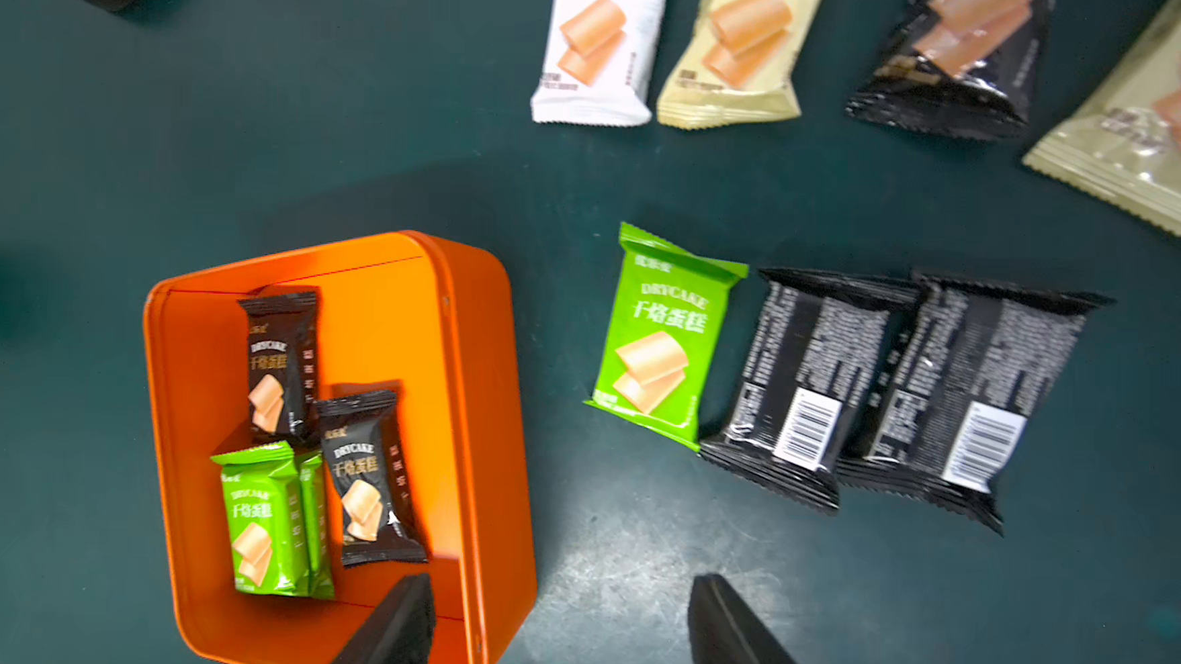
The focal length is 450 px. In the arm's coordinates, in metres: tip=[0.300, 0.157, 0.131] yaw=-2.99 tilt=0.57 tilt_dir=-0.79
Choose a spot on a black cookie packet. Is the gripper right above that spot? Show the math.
Black cookie packet: at (968, 377)
Where the gripper would land: (637, 469)
Error right in the picture ≈ 0.112 m
Error up in the picture ≈ 0.044 m
Picture right, in the arm's axes = (cos(yaw), sin(yaw)) = (cos(-2.99), sin(-2.99)) = (-0.989, -0.151)
Picture up, in the arm's axes = (-sin(yaw), cos(yaw)) = (0.151, -0.989)
Move = error right × picture right + error up × picture up = 0.112 × (-0.989, -0.151) + 0.044 × (0.151, -0.989) = (-0.104, -0.060) m
New position = tip + move = (0.300, 0.157) + (-0.104, -0.060) = (0.196, 0.097) m
Distance to move = √((-0.104)² + (-0.060)²) = 0.120 m
Lined up (within 0.02 m)? 0.120 ≥ 0.02, so no
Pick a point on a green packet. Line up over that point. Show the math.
Green packet: at (672, 287)
Where the gripper would land: (637, 469)
Error right in the picture ≈ 0.016 m
Error up in the picture ≈ 0.076 m
Picture right, in the arm's axes = (cos(yaw), sin(yaw)) = (cos(-2.99), sin(-2.99)) = (-0.989, -0.151)
Picture up, in the arm's axes = (-sin(yaw), cos(yaw)) = (0.151, -0.989)
Move = error right × picture right + error up × picture up = 0.016 × (-0.989, -0.151) + 0.076 × (0.151, -0.989) = (-0.004, -0.078) m
New position = tip + move = (0.300, 0.157) + (-0.004, -0.078) = (0.296, 0.079) m
Distance to move = √((-0.004)² + (-0.078)²) = 0.078 m
Already lined up (within 0.02 m)? 0.078 ≥ 0.02, so no
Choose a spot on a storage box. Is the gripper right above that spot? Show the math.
Storage box: at (417, 313)
Where the gripper would land: (637, 469)
Error right in the picture ≈ -0.121 m
Error up in the picture ≈ 0.069 m
Picture right, in the arm's axes = (cos(yaw), sin(yaw)) = (cos(-2.99), sin(-2.99)) = (-0.989, -0.151)
Picture up, in the arm's axes = (-sin(yaw), cos(yaw)) = (0.151, -0.989)
Move = error right × picture right + error up × picture up = -0.121 × (-0.989, -0.151) + 0.069 × (0.151, -0.989) = (0.130, -0.050) m
New position = tip + move = (0.300, 0.157) + (0.130, -0.050) = (0.430, 0.107) m
Distance to move = √(0.130² + (-0.050)²) = 0.139 m
Lined up (within 0.02 m)? 0.139 ≥ 0.02, so no
